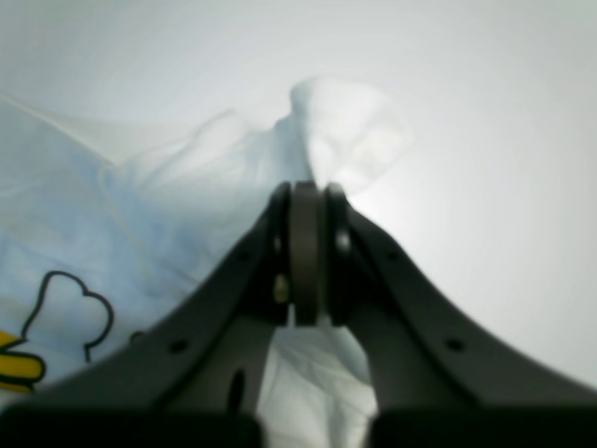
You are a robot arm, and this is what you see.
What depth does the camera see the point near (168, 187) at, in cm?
The camera is 20.2 cm from the point near (168, 187).
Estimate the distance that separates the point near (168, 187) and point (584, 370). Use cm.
They're about 32.3 cm apart.
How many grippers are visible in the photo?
There is one gripper visible.
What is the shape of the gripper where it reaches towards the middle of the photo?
It tapers to a narrow end, like a wedge.
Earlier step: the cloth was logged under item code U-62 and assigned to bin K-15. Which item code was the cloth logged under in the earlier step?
U-62
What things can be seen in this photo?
Crumpled fabric, a dark gripper, a pale surface
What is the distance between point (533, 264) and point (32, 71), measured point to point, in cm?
It comes to 34.0 cm.
